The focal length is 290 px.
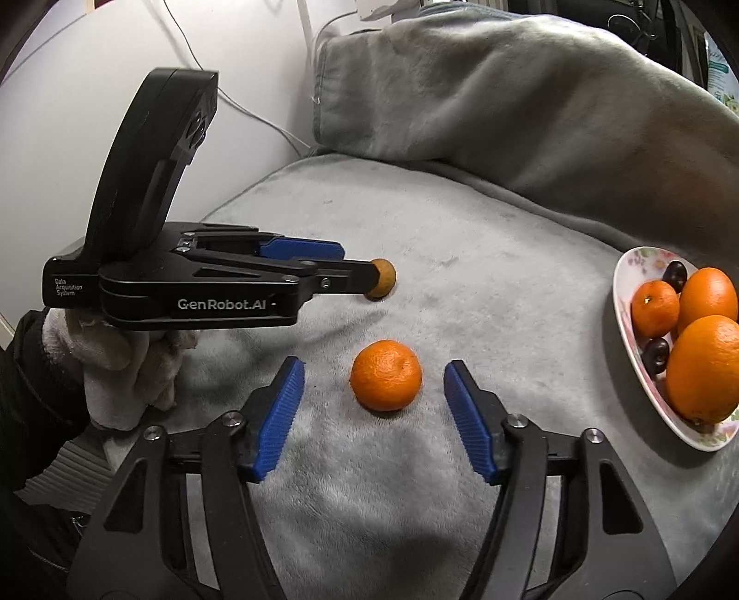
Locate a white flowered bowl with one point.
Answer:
[633, 268]

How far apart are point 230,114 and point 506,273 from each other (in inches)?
15.52

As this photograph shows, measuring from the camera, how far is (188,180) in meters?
0.308

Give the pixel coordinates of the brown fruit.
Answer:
(384, 284)

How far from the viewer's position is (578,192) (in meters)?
0.212

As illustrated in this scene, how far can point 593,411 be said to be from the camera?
4.57 inches

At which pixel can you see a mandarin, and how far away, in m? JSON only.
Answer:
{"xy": [387, 375], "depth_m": 0.131}

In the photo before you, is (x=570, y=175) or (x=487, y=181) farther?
(x=487, y=181)

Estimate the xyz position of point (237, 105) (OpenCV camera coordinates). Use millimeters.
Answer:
(-188, -261, 304)

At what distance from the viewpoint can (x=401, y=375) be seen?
0.433ft

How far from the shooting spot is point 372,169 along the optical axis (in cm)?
35.0

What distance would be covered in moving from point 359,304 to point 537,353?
0.408ft

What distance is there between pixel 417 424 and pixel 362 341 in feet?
0.210

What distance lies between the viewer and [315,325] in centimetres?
19.2

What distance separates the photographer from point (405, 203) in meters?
0.282

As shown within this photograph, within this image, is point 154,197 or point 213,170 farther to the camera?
point 213,170

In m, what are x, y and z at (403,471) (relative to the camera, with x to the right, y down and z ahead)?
(0.016, 0.088, 0.118)

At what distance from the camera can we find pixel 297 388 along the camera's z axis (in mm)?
104
